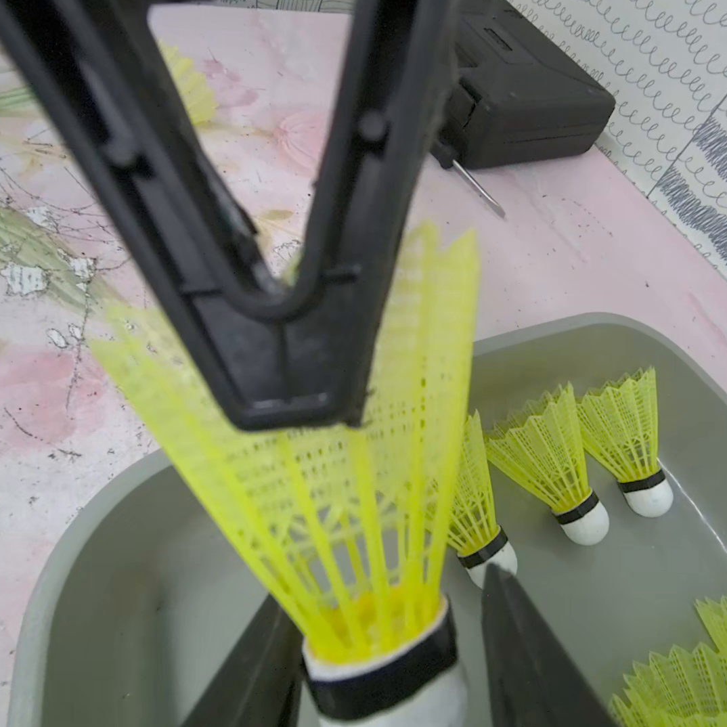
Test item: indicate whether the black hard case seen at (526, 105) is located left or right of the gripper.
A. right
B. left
A
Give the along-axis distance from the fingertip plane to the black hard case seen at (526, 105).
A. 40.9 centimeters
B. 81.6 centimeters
A
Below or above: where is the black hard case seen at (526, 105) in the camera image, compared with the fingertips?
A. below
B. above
B
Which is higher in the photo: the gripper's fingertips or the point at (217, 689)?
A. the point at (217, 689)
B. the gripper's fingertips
B
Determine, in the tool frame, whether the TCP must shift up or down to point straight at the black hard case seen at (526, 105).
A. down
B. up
B
